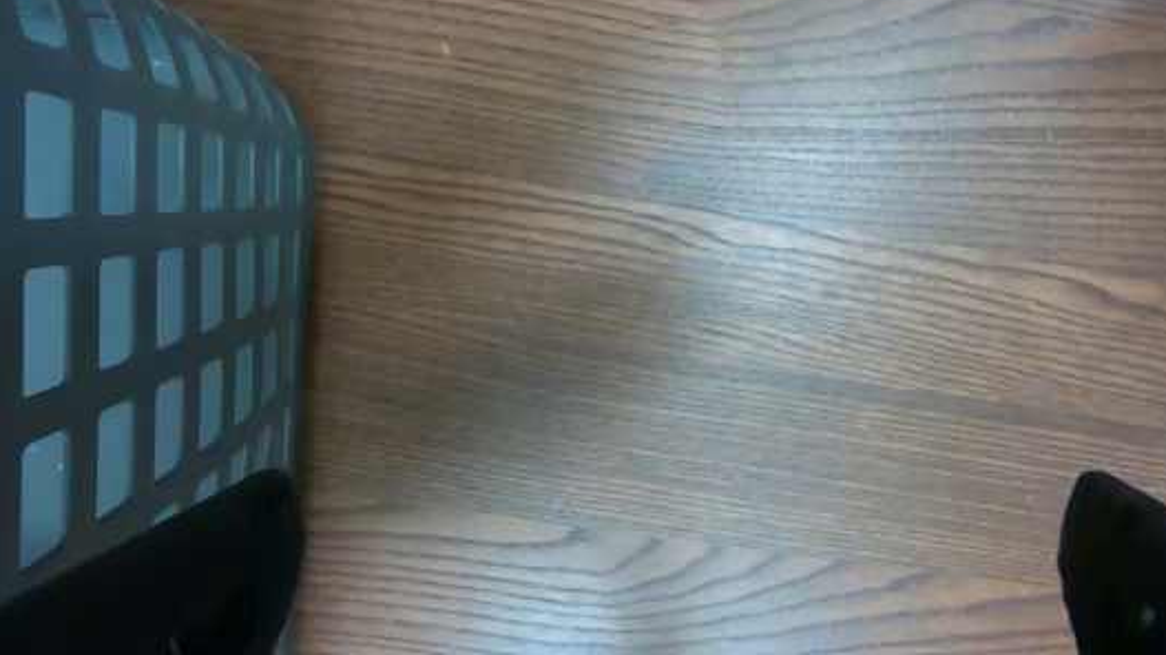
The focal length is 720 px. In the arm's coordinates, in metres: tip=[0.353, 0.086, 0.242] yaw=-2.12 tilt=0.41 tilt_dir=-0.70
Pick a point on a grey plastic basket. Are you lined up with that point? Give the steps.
Grey plastic basket: at (140, 156)
Going straight down, the gripper lands at: (635, 301)
Gap right in the image ≈ -0.126 m
Gap up in the image ≈ 0.054 m
Image right, in the arm's axes = (cos(yaw), sin(yaw)) = (cos(-2.12), sin(-2.12)) = (-0.522, -0.853)
Image up, in the arm's axes = (-sin(yaw), cos(yaw)) = (0.853, -0.522)
Move = gap right × image right + gap up × image up = -0.126 × (-0.522, -0.853) + 0.054 × (0.853, -0.522) = (0.112, 0.079) m
Goal = tip + move = (0.353, 0.086) + (0.112, 0.079) = (0.465, 0.165) m
Distance to move = √(0.112² + 0.079²) = 0.137 m
Lined up (within 0.02 m)? 0.137 ≥ 0.02, so no
